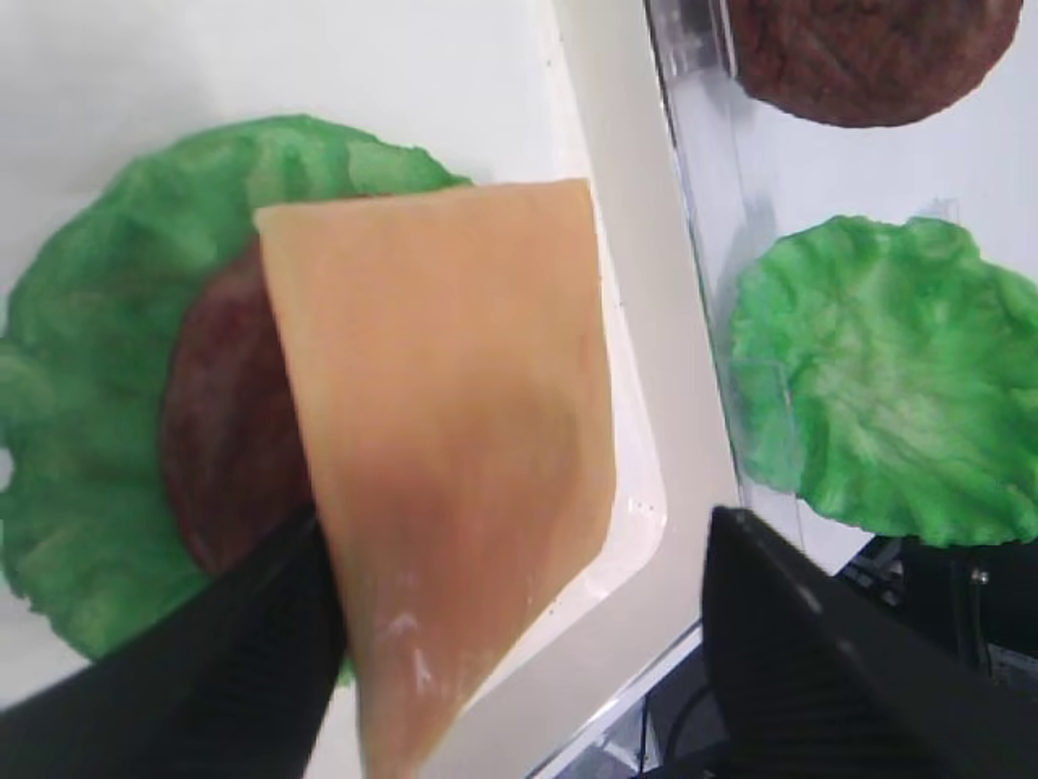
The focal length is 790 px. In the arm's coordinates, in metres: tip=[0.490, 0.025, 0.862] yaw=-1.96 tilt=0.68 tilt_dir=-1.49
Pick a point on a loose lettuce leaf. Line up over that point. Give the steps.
Loose lettuce leaf: at (883, 380)
Going straight down, the gripper lands at: (318, 450)
Error right in the picture ≈ 0.175 m
Error up in the picture ≈ 0.007 m
Picture right, in the arm's axes = (cos(yaw), sin(yaw)) = (cos(-1.96), sin(-1.96)) = (-0.379, -0.925)
Picture up, in the arm's axes = (-sin(yaw), cos(yaw)) = (0.925, -0.379)
Move = error right * picture right + error up * picture up = 0.175 * (-0.379, -0.925) + 0.007 * (0.925, -0.379) = (-0.060, -0.165) m
Goal = tip + move = (0.490, 0.025) + (-0.060, -0.165) = (0.430, -0.140) m
Length of the move = sqrt((-0.060)^2 + (-0.165)^2) = 0.176 m
Lined up before the move (within 0.02 m)? 0.176 >= 0.02, so no
